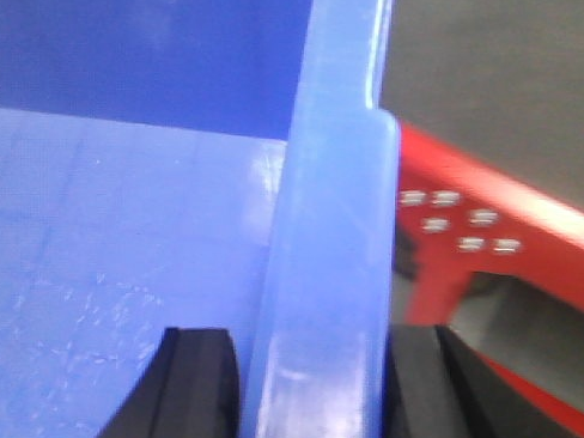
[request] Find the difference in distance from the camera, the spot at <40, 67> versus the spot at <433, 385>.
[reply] 19.0 centimeters
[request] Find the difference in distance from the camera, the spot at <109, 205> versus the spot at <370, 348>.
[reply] 20.0 centimeters
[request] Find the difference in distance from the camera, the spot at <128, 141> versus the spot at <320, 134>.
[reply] 19.8 centimeters
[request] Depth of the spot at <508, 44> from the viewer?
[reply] 63.7 centimeters
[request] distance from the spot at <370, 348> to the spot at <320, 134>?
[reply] 4.4 centimeters
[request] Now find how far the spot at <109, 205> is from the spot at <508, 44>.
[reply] 50.6 centimeters
